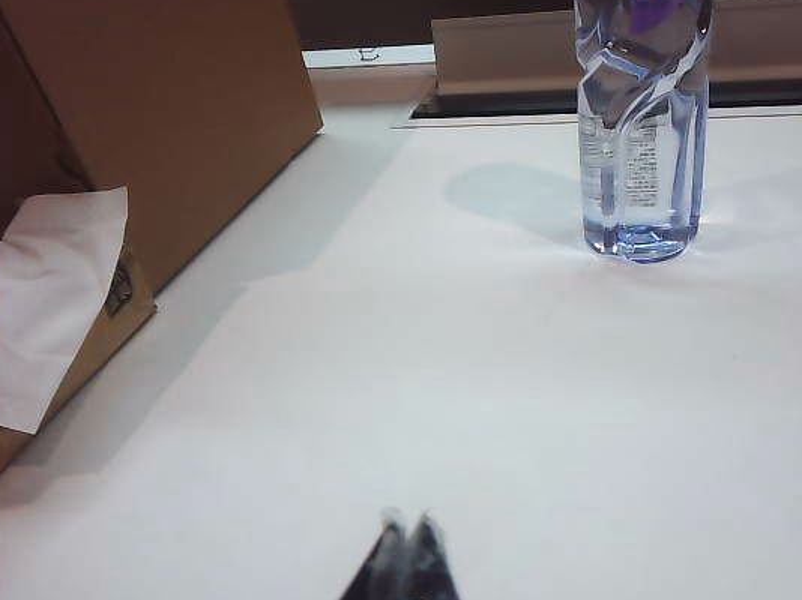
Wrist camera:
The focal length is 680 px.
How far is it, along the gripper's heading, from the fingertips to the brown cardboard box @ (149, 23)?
Approximately 31.9 cm.
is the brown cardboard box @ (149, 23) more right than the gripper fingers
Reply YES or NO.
NO.
